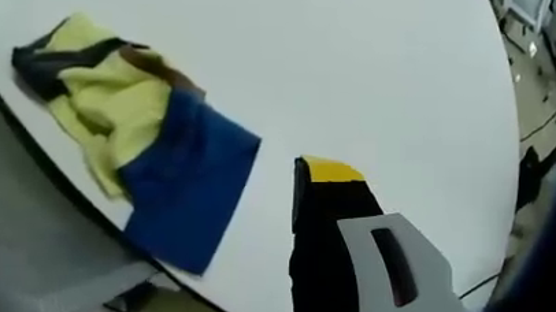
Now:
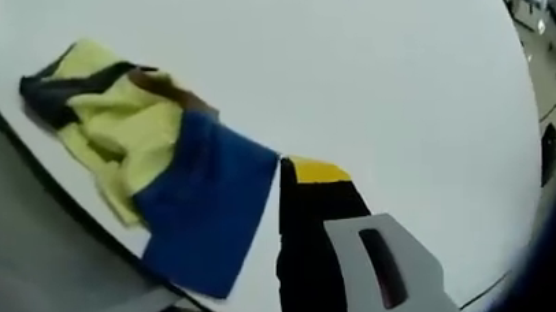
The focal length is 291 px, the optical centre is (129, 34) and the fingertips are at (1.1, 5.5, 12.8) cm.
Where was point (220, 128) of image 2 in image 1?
[206, 110]
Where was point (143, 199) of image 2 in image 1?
[128, 172]
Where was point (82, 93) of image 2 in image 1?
[73, 67]
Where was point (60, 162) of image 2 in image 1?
[50, 134]
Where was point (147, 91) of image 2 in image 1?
[137, 67]
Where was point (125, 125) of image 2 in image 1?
[114, 100]
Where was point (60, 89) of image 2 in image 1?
[52, 62]
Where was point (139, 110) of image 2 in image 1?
[128, 85]
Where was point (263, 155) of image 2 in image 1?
[247, 139]
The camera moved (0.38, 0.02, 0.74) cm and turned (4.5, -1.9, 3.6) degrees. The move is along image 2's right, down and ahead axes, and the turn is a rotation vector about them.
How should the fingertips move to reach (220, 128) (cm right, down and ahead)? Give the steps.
Same point in image 1: (206, 110)
Lens distortion: small
Corrected for the turn = (206, 110) rotated by (-4.5, 1.9, -3.6) degrees = (224, 130)
Parallax in x = 224 - 220 = 4 px, too small to triangulate
Estimated depth: about 26.0 cm
Right of the camera: about 8.7 cm
Down from the camera: about 9.1 cm
From the fingertips = (right, down, depth) - fingertips = (8.7, 9.1, 26.0) - (1.1, 5.5, 12.8) = (7.6, 3.6, 13.2) cm
If I closed now, would that point be between the fingertips? no
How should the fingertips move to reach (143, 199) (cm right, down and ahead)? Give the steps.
Same point in image 1: (128, 172)
Lens distortion: too large to triangulate
Estimated depth: about 23.0 cm
Right of the camera: about 1.2 cm
Down from the camera: about 14.7 cm
From the fingertips = (right, down, depth) - fingertips = (1.2, 14.7, 23.0) - (1.1, 5.5, 12.8) = (0.1, 9.2, 10.2) cm
If I closed now, would that point be between the fingertips? no
